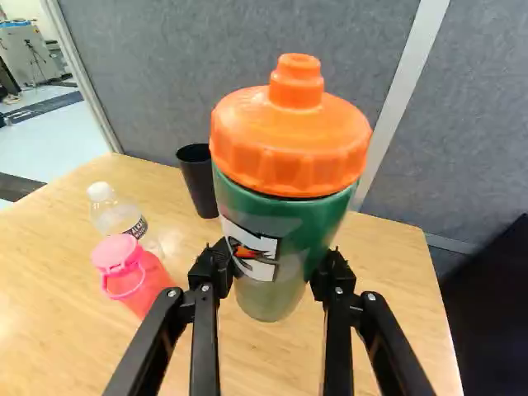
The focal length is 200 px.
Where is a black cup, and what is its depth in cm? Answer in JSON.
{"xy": [193, 156], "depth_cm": 45.0}
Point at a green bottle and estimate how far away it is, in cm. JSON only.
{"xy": [289, 143], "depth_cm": 6.2}
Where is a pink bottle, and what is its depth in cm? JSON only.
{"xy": [134, 276], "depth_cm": 23.8}
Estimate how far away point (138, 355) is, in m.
0.086
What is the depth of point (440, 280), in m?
0.642
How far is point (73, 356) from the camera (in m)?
0.287
